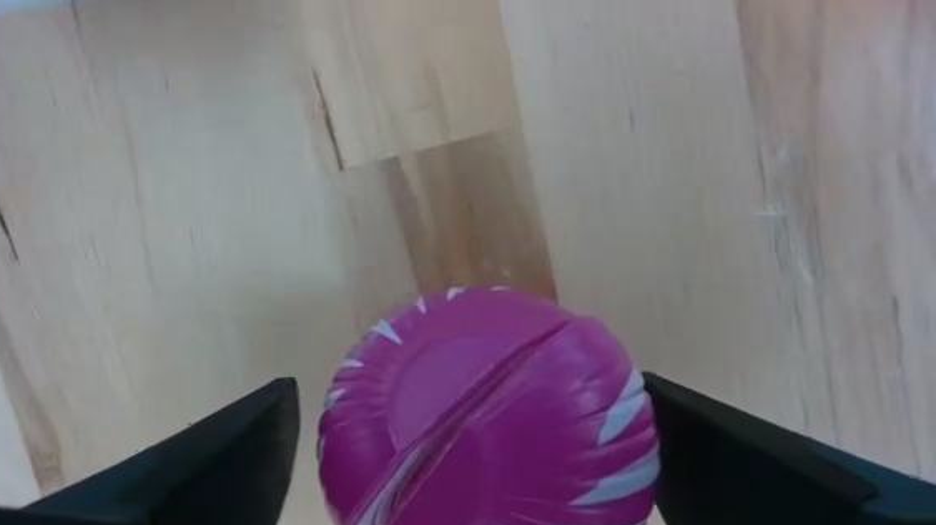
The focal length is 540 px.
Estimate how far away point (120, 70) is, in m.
0.114
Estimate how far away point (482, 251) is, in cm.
11.4
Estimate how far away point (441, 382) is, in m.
0.075
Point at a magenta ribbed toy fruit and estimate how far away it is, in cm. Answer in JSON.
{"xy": [491, 441], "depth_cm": 7.2}
